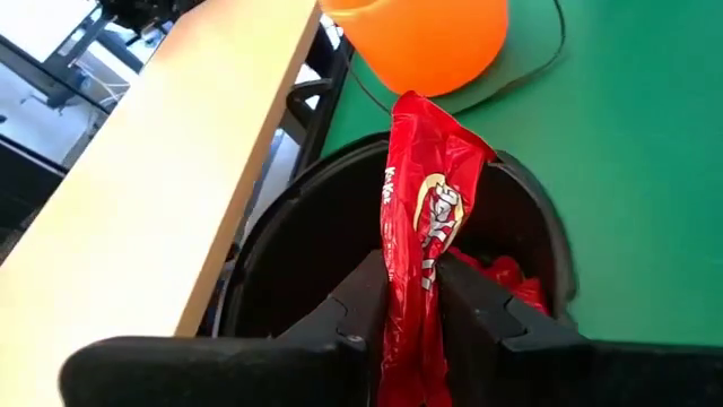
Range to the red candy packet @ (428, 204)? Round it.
10 cm
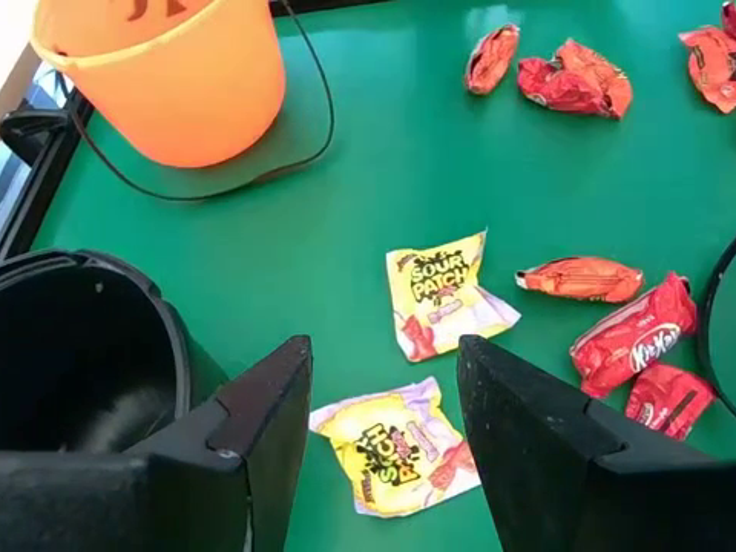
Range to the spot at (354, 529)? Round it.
27 cm
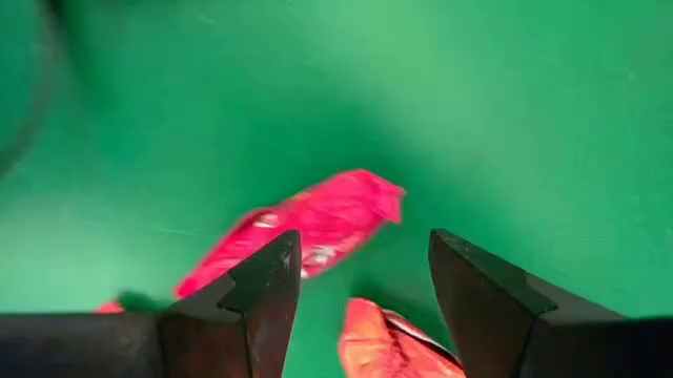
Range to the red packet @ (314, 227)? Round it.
12 cm
